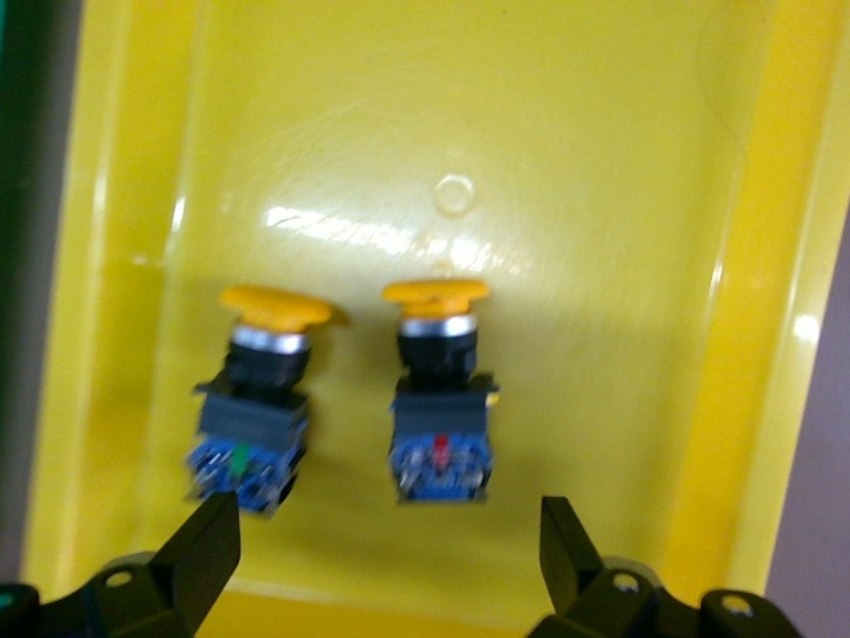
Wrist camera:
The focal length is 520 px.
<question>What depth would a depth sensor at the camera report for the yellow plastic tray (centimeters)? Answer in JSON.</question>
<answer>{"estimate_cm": 20.1}</answer>
